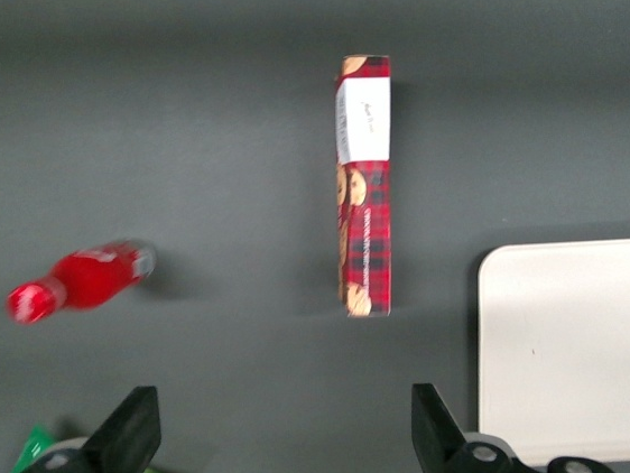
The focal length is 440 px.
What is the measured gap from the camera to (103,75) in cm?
46.5

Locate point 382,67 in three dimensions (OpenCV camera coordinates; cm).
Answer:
(6.1, -15.1, 39.2)

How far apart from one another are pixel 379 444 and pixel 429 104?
398 millimetres

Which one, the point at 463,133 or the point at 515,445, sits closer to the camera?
the point at 463,133

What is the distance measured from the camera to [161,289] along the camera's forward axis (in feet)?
1.607

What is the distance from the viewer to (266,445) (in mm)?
511

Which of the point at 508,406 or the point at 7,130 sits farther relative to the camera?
the point at 508,406

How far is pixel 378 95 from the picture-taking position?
1.287 ft

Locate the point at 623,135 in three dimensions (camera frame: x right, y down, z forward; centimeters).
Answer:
(34.2, -11.2, 48.3)

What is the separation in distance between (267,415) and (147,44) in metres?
0.435

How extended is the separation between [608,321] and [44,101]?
2.227 ft

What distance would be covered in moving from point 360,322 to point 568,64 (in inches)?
14.30

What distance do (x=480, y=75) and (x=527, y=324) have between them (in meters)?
0.286

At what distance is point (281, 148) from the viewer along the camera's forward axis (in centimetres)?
47.8

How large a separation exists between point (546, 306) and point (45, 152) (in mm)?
587

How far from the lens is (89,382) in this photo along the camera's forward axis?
19.64 inches

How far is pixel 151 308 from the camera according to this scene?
49.2 centimetres

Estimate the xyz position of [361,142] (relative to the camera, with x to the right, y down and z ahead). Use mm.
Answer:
(42, -84, 393)

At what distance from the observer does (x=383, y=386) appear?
1.665 ft

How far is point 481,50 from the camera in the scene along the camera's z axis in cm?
47.1

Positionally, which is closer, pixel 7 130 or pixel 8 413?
pixel 7 130
